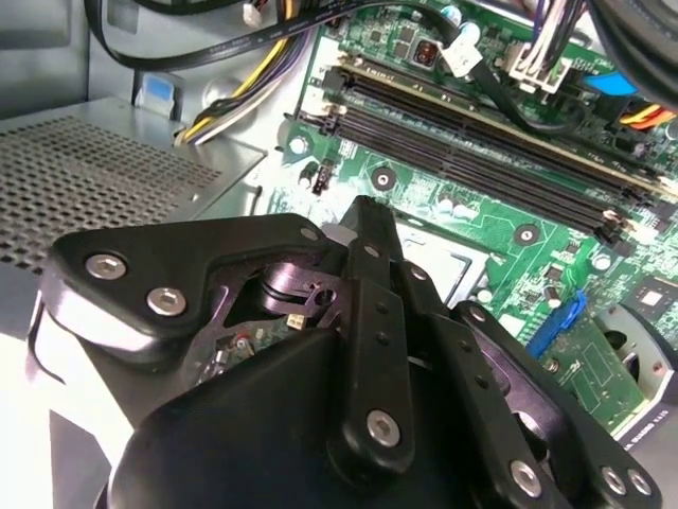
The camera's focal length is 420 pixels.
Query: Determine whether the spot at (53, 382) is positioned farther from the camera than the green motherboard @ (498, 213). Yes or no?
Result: No
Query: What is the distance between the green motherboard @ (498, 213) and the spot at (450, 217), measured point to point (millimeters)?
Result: 22 mm
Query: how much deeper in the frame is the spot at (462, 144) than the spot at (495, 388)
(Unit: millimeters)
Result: 103 mm
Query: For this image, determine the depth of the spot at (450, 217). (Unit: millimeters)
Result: 206 mm
